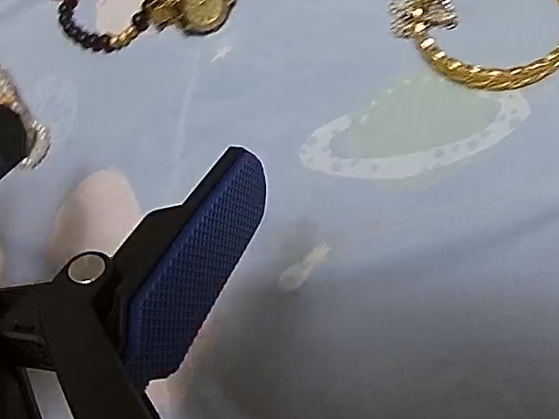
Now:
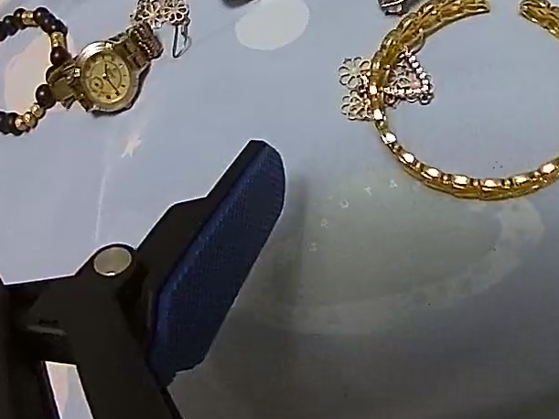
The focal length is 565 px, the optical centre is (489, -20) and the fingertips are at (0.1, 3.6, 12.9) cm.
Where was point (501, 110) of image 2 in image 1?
[504, 32]
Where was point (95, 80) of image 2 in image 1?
[194, 5]
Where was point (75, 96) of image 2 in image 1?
[171, 19]
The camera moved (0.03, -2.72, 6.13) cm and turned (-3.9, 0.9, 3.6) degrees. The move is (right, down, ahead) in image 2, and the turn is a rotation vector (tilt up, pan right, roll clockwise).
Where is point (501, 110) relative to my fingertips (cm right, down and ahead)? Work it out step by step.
In image 1: (504, 32)
Lens distortion: small
Without the rotation = (504, 32) rotated by (3.9, -0.9, -3.6) degrees = (497, -7)
Disparity in y = -7 - 110 = -117 px
Pixels from centre = -7 - (-20) = 13 px
Depth = (focal length * move down - pixels from centre * move ahead) / disparity = (565 * (-2.72) - 13 * 6.13) / (-117) = (-1536.8 - 79.69) / (-117) = -1616.49 / (-117) = 13.8 cm
Right of the camera = (x - centre x) * depth / focal length = (501 - 489) * 13.8 / 565 = 0.3 cm
Down from the camera = (y - centre y) * depth / focal length = (110 - (-20)) * 13.8 / 565 = 3.2 cm
Offset = (right, down, depth) - fingertips = (0.3, 3.2, 13.8) - (0.1, 3.6, 12.9) = (0.2, -0.4, 0.9) cm
Between the fingers? maybe
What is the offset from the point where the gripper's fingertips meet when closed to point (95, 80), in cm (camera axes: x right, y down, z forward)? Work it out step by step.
In image 1: (194, 5)
Lens distortion: too large to triangulate
Estimated depth ≈ 14.1 cm
Right of the camera ≈ -12.1 cm
Down from the camera ≈ 3.1 cm
Offset = (right, down, depth) - fingertips = (-12.1, 3.1, 14.1) - (0.1, 3.6, 12.9) = (-12.2, -0.5, 1.2) cm
Between the fingers? no
